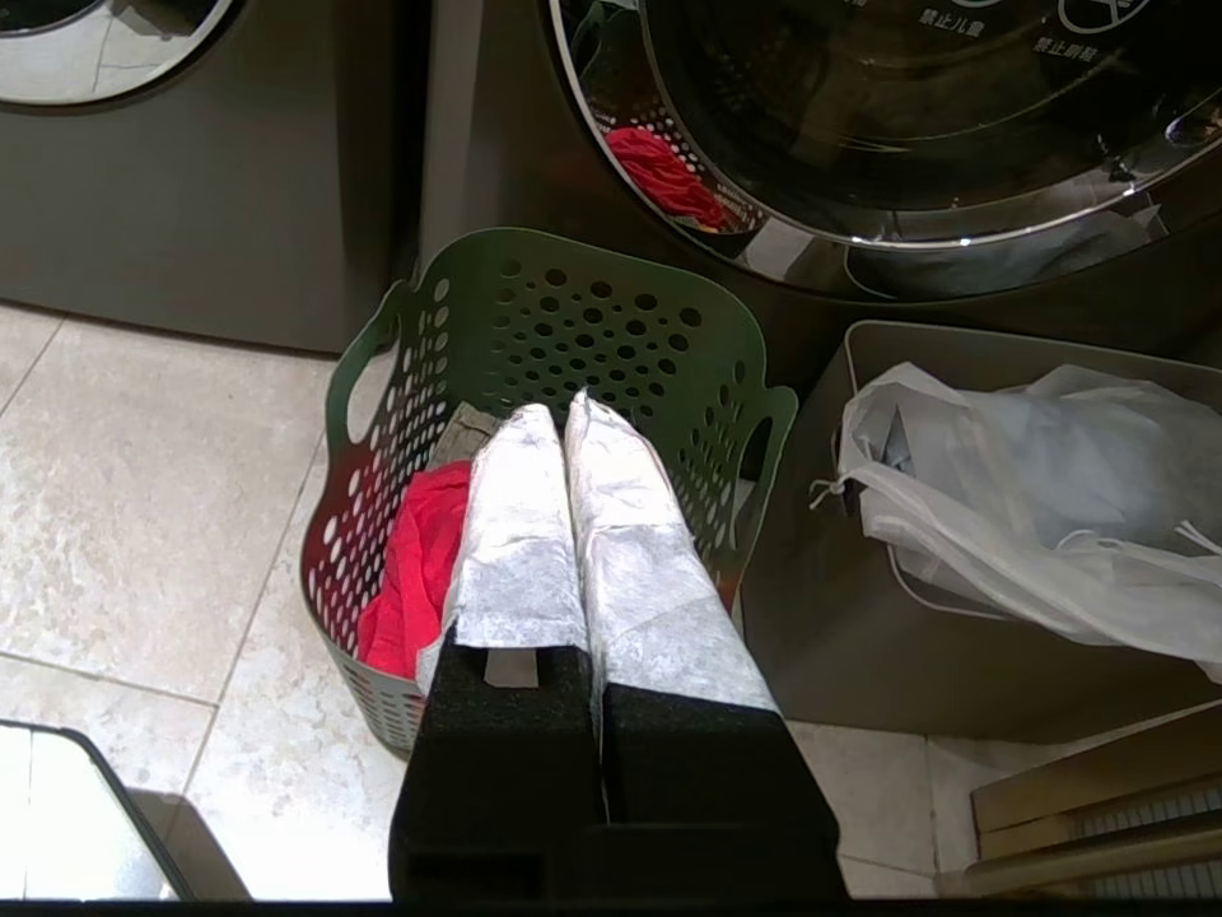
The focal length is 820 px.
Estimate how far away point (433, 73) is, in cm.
63.9
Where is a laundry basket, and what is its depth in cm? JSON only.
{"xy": [537, 320], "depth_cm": 72.6}
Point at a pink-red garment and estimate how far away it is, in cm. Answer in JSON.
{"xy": [651, 163], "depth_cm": 62.2}
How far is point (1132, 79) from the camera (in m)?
0.52
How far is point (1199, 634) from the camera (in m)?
0.47
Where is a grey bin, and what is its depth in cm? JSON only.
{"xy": [877, 664], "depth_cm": 63.7}
